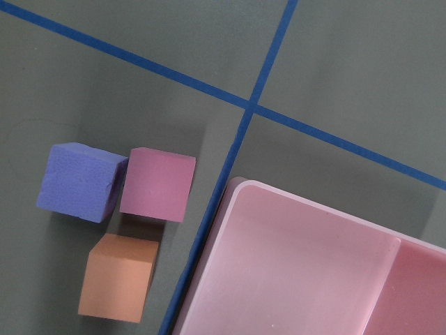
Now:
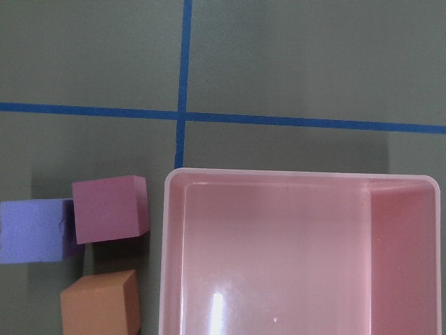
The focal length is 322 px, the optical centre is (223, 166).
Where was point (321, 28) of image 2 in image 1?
[421, 63]
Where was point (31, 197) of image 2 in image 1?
[76, 140]
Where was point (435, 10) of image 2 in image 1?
out of view
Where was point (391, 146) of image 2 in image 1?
[437, 203]
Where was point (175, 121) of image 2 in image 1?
[243, 109]
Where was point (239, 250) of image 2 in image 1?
[262, 255]
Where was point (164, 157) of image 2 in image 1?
[220, 143]
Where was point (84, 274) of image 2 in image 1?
[107, 231]
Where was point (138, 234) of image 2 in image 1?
[181, 220]
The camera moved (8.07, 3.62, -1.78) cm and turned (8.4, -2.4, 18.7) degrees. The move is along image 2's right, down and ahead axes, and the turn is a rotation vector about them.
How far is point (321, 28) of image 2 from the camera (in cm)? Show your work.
Match in image 1: (421, 63)
Lens distortion: small
Without the rotation = (421, 63) rotated by (-8.4, 2.4, -18.7) degrees = (394, 53)
Shift in x = 394 - 321 = 73 px
Pixels from centre = 394 - 223 = 171 px
Depth = (focal length · move right - pixels from centre · move ahead) / shift = (322 · 8.07 - 171 · (-1.78)) / 73 = (2598.54 - (-304.38)) / 73 = 2902.92 / 73 = 39.8 cm
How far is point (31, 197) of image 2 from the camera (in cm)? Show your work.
Match in image 1: (76, 140)
Lens distortion: small
Without the rotation = (76, 140) rotated by (-8.4, 2.4, -18.7) degrees = (98, 232)
Shift in x = 98 - 31 = 67 px
Pixels from centre = 98 - 223 = -125 px
Depth = (focal length · move right - pixels from centre · move ahead) / shift = (322 · 8.07 - (-125) · (-1.78)) / 67 = (2598.54 - 222.5) / 67 = 2376.04 / 67 = 35.5 cm
